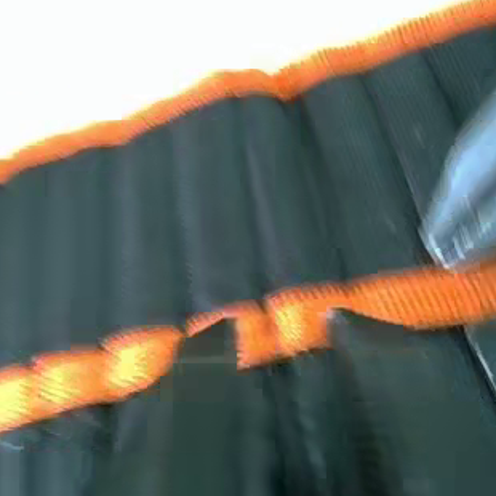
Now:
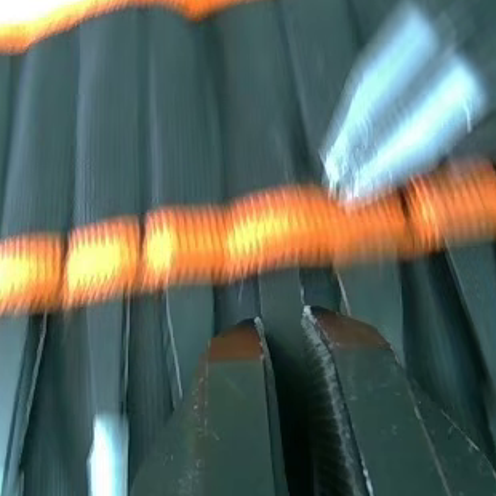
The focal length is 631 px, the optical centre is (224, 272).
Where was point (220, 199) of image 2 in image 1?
[338, 276]
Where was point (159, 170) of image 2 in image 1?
[272, 253]
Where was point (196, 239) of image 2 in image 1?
[318, 321]
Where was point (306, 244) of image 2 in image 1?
[437, 319]
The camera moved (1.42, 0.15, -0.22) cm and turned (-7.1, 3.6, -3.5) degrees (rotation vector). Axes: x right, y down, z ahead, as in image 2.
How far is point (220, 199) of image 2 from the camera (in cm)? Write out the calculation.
Same point in image 1: (338, 276)
Lens distortion: small
Without the rotation = (338, 276) rotated by (7.1, -3.6, 3.5) degrees = (300, 204)
Parallax in x = 300 - 220 = 80 px
Pixels from centre = 300 - 224 = 76 px
Depth = (focal length × move right - pixels from centre × move ahead) / parallax = (631 × 1.42 - 76 × (-0.22)) / 80 = (896.02 - (-16.72)) / 80 = 912.74 / 80 = 11.4 cm
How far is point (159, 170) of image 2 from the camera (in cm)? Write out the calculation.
Same point in image 1: (272, 253)
Lens distortion: small
Without the rotation = (272, 253) rotated by (7.1, -3.6, 3.5) degrees = (236, 176)
Parallax in x = 236 - 159 = 77 px
Pixels from centre = 236 - 224 = 12 px
Depth = (focal length × move right - pixels from centre × move ahead) / parallax = (631 × 1.42 - 12 × (-0.22)) / 77 = (896.02 - (-2.64)) / 77 = 898.66 / 77 = 11.7 cm
